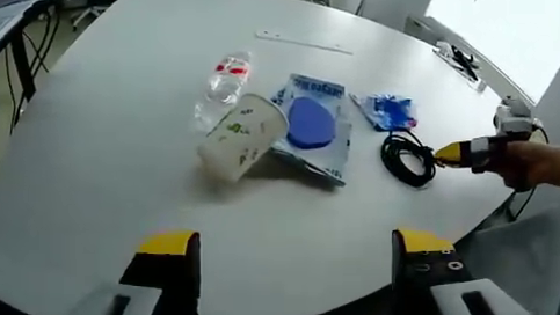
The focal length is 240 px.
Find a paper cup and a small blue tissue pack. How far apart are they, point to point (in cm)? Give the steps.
Paper cup: pixel (256, 123), depth: about 23.9 cm
Small blue tissue pack: pixel (390, 111), depth: about 47.4 cm
Difference across the image: about 23.2 cm
Depth difference = 47.4 - 23.9 = 23.5 cm
Total distance = sqrt(difference across the image^2 + depth difference^2) = sqrt(23.2^2 + 23.5^2) = 33.0 cm
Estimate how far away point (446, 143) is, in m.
0.490
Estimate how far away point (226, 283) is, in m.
0.175
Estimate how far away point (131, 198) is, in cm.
19.9
